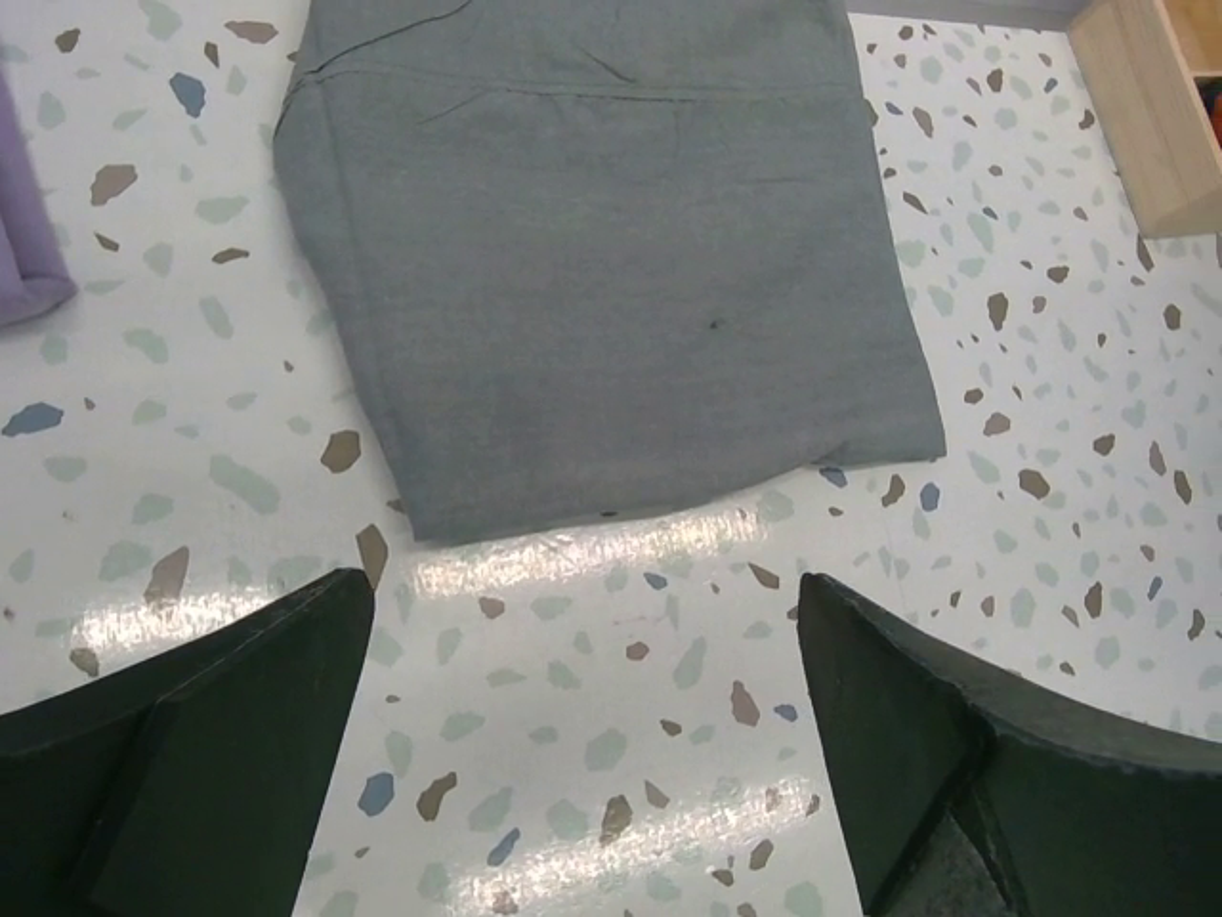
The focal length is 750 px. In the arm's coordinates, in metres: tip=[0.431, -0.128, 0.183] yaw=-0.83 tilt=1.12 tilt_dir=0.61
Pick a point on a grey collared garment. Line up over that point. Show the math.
Grey collared garment: pixel (592, 220)
Where the gripper would land: (490, 625)
Offset right in the picture: about 0.037 m
Offset up in the picture: about 0.181 m
Picture right, in the arm's axes = (cos(yaw), sin(yaw)) = (cos(-0.83), sin(-0.83)) = (0.675, -0.738)
Picture up, in the arm's axes = (-sin(yaw), cos(yaw)) = (0.738, 0.675)
Move = offset right * picture right + offset up * picture up = 0.037 * (0.675, -0.738) + 0.181 * (0.738, 0.675) = (0.159, 0.095) m
New position = tip + move = (0.431, -0.128) + (0.159, 0.095) = (0.590, -0.033) m
Distance to move = sqrt(0.159^2 + 0.095^2) = 0.185 m
Already lined up (within 0.02 m)? 0.185 >= 0.02, so no
